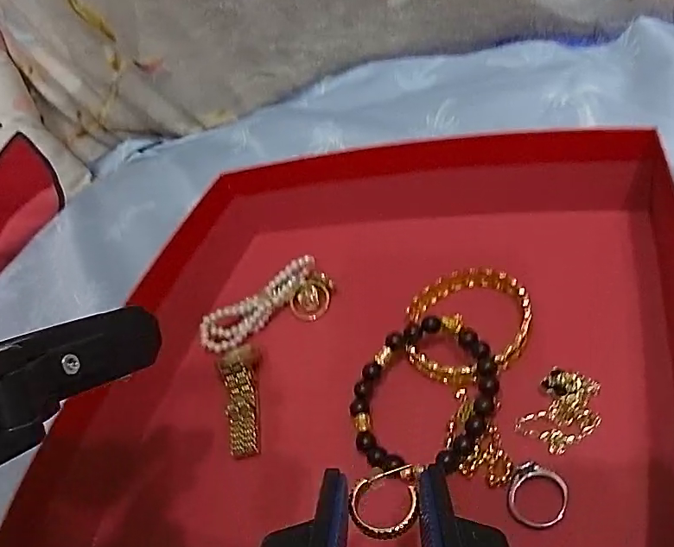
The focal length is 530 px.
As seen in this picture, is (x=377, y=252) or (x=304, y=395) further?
(x=377, y=252)

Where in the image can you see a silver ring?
[535, 493]

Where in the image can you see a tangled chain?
(564, 412)

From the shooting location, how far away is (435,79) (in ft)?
1.24

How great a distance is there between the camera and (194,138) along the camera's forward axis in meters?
0.50

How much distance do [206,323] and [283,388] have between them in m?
0.06

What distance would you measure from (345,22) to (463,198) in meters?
0.22

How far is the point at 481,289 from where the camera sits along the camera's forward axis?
0.774ft

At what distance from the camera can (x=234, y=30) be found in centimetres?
42.6

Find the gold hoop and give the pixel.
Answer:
[382, 502]

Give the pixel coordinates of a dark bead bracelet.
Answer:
(427,395)

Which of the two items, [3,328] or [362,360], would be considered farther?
[3,328]

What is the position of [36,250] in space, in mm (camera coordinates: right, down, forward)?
(-282, -31, 448)

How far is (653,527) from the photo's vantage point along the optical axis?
0.435ft

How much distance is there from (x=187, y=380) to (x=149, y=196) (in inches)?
8.39

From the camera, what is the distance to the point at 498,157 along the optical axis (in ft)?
0.82

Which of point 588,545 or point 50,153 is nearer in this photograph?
point 588,545

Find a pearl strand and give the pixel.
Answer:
(252, 311)

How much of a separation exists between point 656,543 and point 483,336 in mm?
110

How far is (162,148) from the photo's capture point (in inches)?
20.29

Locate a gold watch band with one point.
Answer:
[240, 404]

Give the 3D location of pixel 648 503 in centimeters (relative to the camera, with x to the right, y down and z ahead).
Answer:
(10.0, 7.2, 13.9)

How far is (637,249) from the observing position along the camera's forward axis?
220 millimetres
